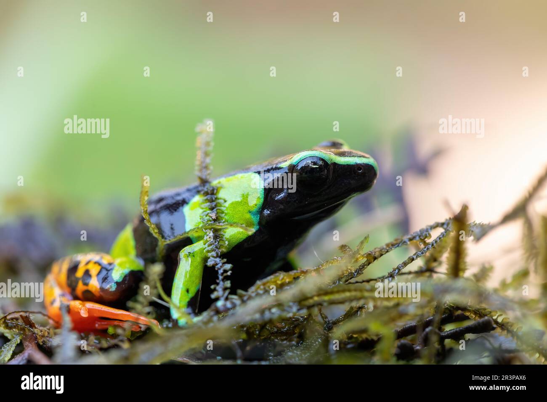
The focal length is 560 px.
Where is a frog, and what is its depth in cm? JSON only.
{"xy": [184, 243], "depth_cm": 4.9}
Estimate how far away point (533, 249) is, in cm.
4.4
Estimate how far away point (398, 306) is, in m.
0.04
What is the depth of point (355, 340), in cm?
3.9
